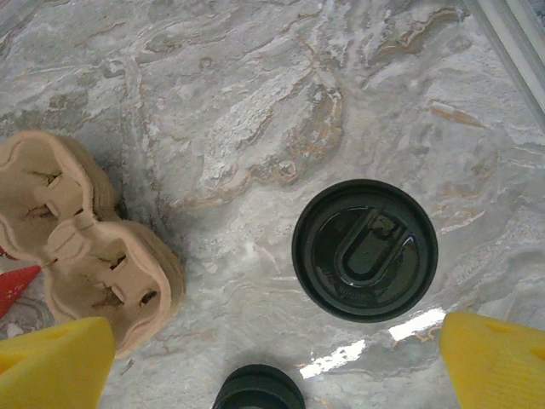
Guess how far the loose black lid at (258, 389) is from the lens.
29.9 cm
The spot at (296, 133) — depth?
32.2 cm
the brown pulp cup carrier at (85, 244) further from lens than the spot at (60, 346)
yep
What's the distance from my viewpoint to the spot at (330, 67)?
31.5 cm
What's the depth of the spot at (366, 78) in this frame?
31.0 cm
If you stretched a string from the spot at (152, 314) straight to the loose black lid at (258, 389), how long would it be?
11.7 cm
